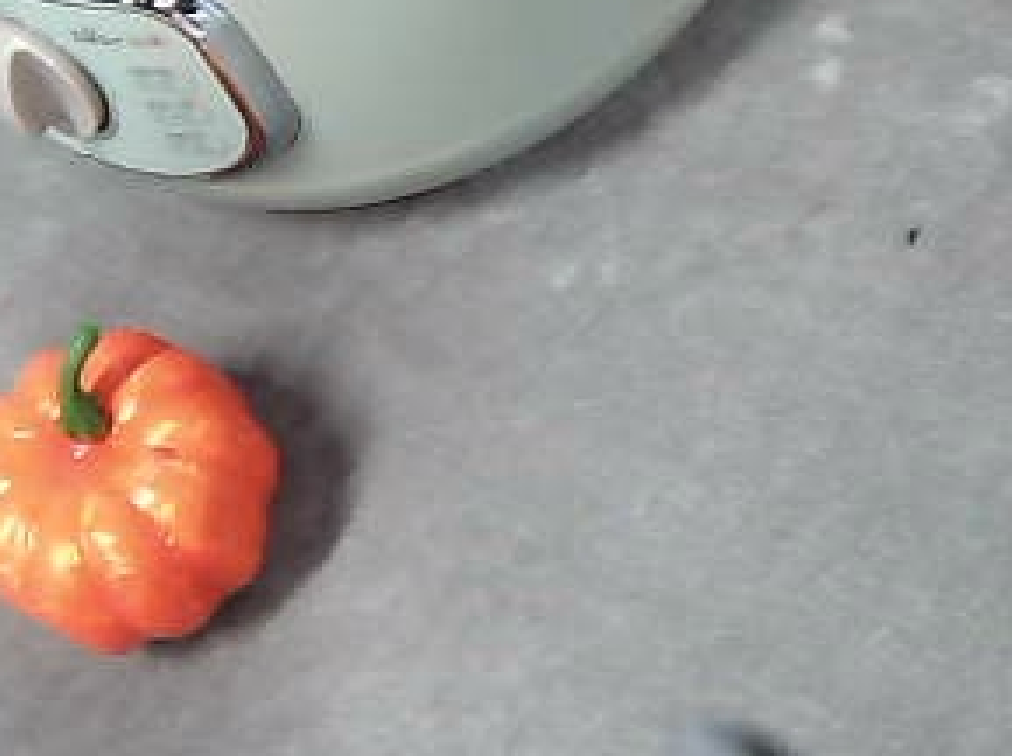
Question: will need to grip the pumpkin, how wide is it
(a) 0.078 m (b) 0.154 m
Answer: (a) 0.078 m

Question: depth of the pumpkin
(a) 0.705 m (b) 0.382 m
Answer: (b) 0.382 m

